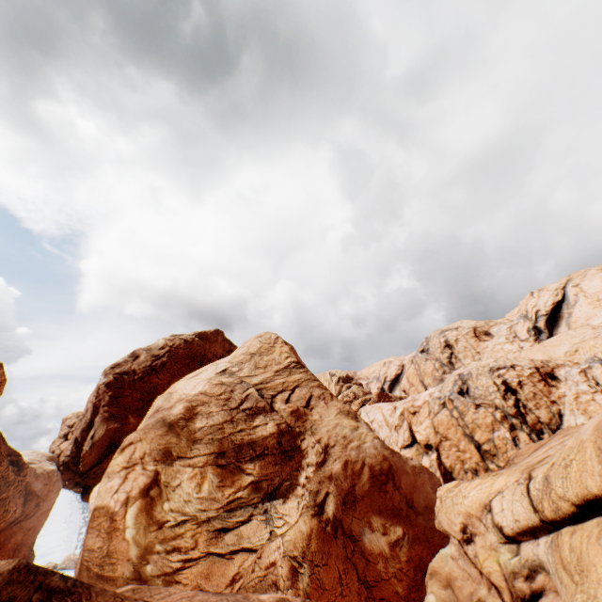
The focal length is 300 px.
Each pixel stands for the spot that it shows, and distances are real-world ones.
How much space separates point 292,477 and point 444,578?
11.3 m

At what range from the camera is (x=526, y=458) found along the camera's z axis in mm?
14344

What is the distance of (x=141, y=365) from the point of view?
46.6m

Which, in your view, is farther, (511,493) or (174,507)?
(174,507)

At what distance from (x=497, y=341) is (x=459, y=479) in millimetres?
50364

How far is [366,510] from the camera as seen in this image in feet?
72.6

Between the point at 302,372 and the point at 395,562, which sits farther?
the point at 302,372

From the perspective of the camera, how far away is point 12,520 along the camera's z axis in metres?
29.4

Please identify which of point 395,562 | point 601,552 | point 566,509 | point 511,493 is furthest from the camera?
point 395,562

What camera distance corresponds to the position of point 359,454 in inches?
949

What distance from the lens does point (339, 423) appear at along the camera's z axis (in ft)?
88.6

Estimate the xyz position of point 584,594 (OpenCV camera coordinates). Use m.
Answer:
(8.51, 8.82, 9.03)

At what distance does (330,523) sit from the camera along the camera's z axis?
69.2 feet

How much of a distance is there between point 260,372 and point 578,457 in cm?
2691

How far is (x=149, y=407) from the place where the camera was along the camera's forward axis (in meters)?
43.5

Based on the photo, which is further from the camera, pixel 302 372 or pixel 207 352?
pixel 207 352

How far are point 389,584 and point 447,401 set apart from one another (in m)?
27.7

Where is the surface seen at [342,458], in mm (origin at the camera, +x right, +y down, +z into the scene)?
(3324, 12513, 23906)

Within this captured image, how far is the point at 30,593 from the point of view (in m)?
3.68

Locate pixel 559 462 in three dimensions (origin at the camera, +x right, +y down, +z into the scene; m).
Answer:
(9.34, 5.83, 10.88)

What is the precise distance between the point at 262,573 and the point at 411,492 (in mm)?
11974

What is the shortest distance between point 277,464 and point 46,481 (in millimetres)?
30734

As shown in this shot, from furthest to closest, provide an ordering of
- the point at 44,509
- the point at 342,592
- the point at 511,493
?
the point at 44,509 > the point at 342,592 > the point at 511,493
